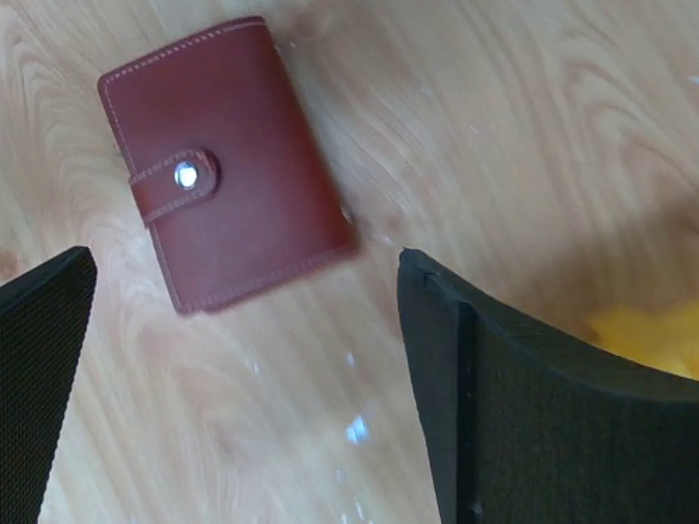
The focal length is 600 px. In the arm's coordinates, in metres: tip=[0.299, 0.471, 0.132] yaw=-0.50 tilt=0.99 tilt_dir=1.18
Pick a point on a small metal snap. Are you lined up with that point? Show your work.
Small metal snap: at (185, 170)
Where the gripper would land, going straight down: (290, 260)
Gap right in the image ~ -0.039 m
Gap up in the image ~ 0.034 m
Image right, in the arm's axes = (cos(yaw), sin(yaw)) = (cos(-0.50), sin(-0.50)) = (0.878, -0.479)
Image up, in the arm's axes = (-sin(yaw), cos(yaw)) = (0.479, 0.878)
Move = gap right * image right + gap up * image up = -0.039 * (0.878, -0.479) + 0.034 * (0.479, 0.878) = (-0.018, 0.049) m
Target = tip + move = (0.299, 0.471) + (-0.018, 0.049) = (0.281, 0.520) m
Distance to move = sqrt((-0.018)**2 + 0.049**2) = 0.052 m
Lined up (within 0.02 m)? 0.052 >= 0.02, so no
